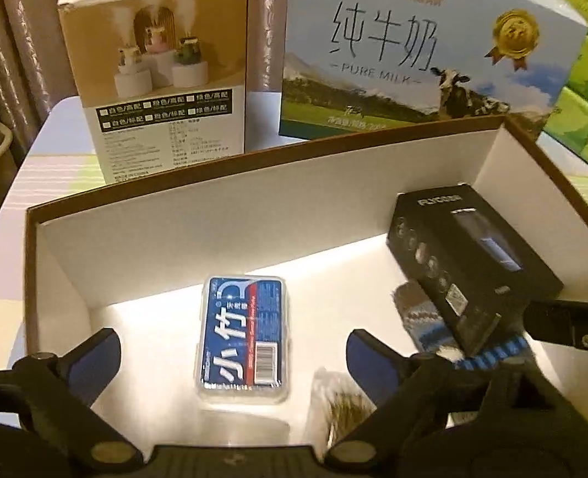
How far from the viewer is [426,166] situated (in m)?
0.287

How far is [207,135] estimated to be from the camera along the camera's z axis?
0.328m

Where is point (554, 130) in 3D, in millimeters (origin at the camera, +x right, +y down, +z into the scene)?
(363, -143, 466)

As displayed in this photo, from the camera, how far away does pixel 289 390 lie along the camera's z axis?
0.255 meters

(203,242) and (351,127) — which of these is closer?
(203,242)

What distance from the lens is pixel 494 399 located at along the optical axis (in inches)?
2.98

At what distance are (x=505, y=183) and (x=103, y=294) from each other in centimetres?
31.7

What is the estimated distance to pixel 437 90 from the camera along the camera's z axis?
1.113 ft

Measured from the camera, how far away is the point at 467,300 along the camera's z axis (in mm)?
242

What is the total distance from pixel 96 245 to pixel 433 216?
0.740 ft

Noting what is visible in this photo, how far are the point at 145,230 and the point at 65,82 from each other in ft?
4.115

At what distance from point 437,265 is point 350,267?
2.88 inches

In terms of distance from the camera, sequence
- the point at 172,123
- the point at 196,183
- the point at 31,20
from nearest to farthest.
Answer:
the point at 196,183, the point at 172,123, the point at 31,20

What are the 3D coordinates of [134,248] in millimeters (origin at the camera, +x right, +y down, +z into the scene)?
(-96, 6, 234)

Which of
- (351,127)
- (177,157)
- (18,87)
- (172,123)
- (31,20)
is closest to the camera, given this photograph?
(172,123)

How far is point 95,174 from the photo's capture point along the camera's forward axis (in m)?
0.351

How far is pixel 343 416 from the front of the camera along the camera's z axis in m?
0.224

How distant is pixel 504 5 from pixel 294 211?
245mm

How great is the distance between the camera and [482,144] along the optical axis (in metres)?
0.294

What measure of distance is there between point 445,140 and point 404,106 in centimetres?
10.0

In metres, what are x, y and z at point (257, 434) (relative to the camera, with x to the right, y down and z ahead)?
(-0.020, 0.120, 0.233)

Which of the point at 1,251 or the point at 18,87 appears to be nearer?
the point at 1,251

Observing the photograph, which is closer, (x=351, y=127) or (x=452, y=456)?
(x=452, y=456)
